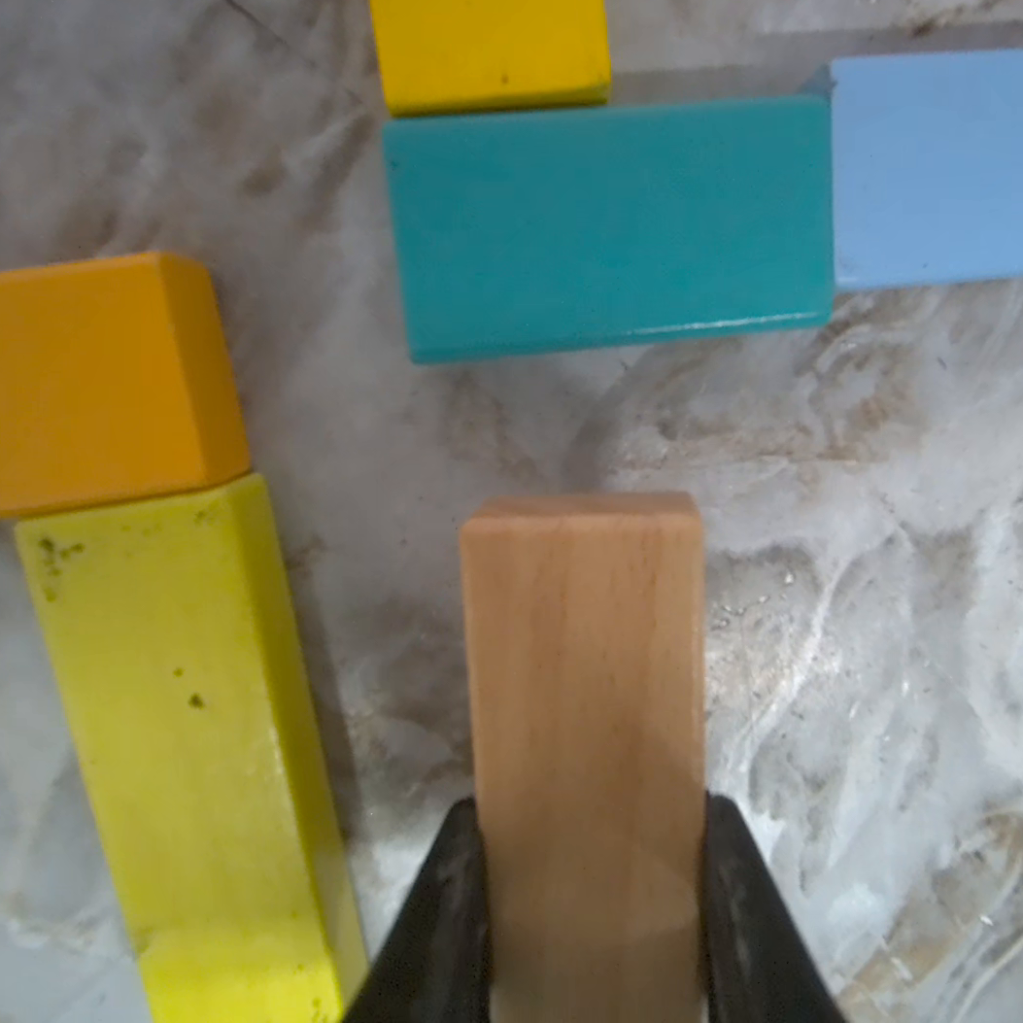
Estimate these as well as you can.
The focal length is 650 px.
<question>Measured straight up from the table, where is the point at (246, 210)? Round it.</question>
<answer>About 0 inches</answer>
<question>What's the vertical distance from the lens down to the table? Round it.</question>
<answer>About 4 inches</answer>
